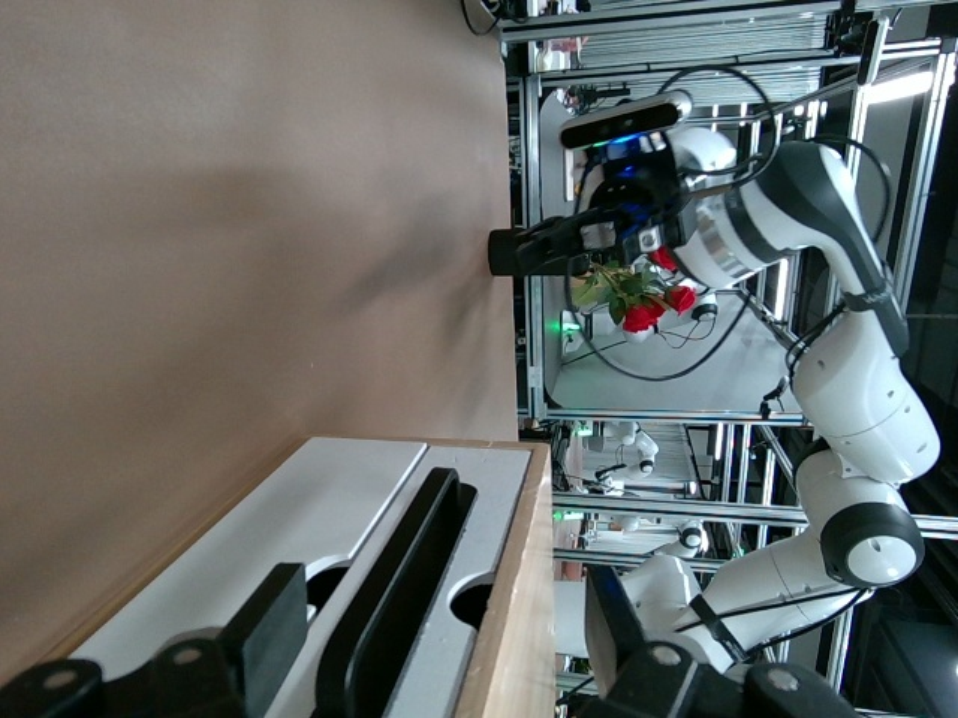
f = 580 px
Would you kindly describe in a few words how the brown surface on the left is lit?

Softly lit, with blurry shadows

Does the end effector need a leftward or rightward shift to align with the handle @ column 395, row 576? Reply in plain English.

Left, as far as I can tell.

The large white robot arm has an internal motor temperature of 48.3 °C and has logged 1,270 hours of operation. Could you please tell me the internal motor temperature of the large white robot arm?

The robot arm's internal motor temperature is 48.3 °C.

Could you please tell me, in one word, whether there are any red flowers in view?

Yes

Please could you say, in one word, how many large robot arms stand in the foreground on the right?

One

